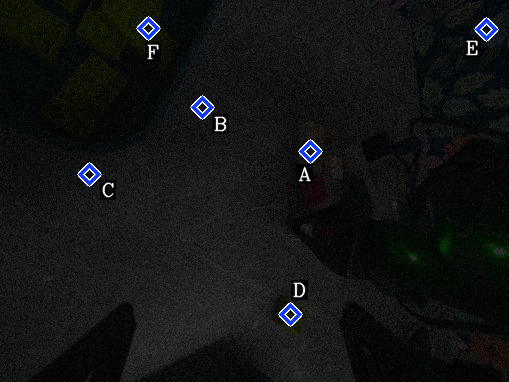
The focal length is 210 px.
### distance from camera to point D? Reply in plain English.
Its depth is about 27.1 cm.

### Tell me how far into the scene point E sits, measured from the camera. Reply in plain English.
54.9 cm.

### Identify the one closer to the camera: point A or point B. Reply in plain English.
Point B, it seems.

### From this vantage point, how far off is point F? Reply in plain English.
Roughly 18.6 cm from the viewpoint.

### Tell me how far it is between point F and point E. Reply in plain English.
About 77.5 cm, straight-line.

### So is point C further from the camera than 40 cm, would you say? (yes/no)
No.

